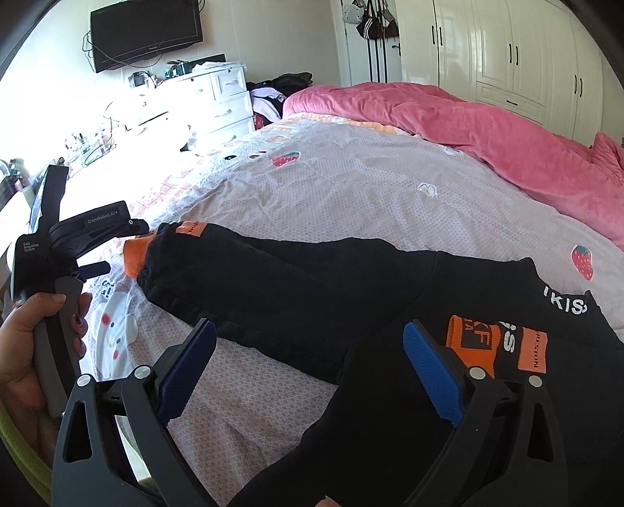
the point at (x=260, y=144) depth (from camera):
22.8 in.
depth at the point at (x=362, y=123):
24.2 in.
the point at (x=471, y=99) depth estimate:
60.9 in.
